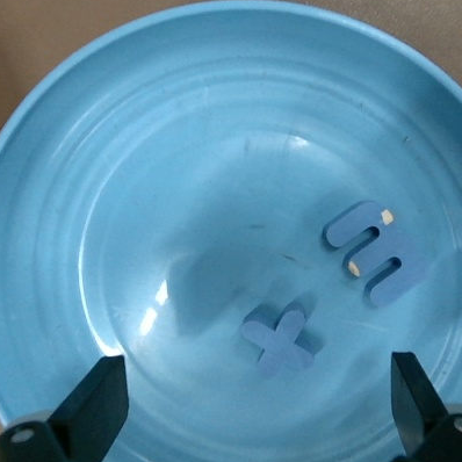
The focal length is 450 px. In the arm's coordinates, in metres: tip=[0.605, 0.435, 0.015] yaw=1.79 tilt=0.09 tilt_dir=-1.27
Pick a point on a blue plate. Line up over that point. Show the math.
Blue plate: pixel (53, 149)
Going straight down, the gripper lands at: (260, 355)
Gap right in the image ≈ -0.072 m
Gap up in the image ≈ 0.078 m
Image right, in the arm's axes = (cos(yaw), sin(yaw)) = (cos(1.79), sin(1.79)) = (-0.217, 0.976)
Image up, in the arm's axes = (-sin(yaw), cos(yaw)) = (-0.976, -0.217)
Move = gap right · image right + gap up · image up = -0.072 · (-0.217, 0.976) + 0.078 · (-0.976, -0.217) = (-0.061, -0.087) m
Goal = tip + move = (0.605, 0.435) + (-0.061, -0.087) = (0.544, 0.348) m
Distance to move = √((-0.061)² + (-0.087)²) = 0.106 m
Lined up to begin with (within 0.02 m)? 0.106 ≥ 0.02, so no
